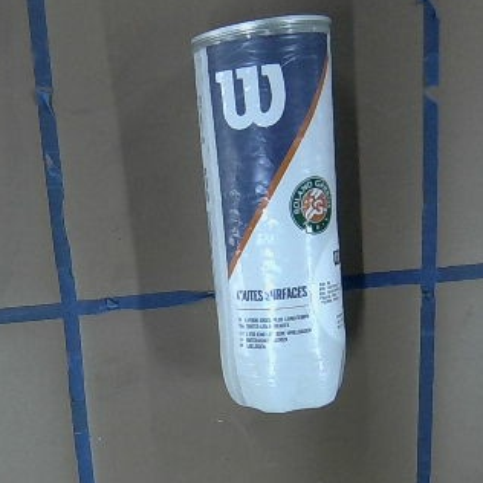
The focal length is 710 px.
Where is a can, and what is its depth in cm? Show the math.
Location: (260, 71)
Edges: (260, 20), (279, 411)
Apparent span = √((279 - 260)² + (411 - 20)²) = 391 px
True span ≈ 21.1 cm
Depth = focal length · true span / apparent span = 710 · 21.1 / 391 = 38.3 cm
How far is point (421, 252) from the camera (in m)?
0.465
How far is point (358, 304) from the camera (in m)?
0.470
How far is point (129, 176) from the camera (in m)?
0.438
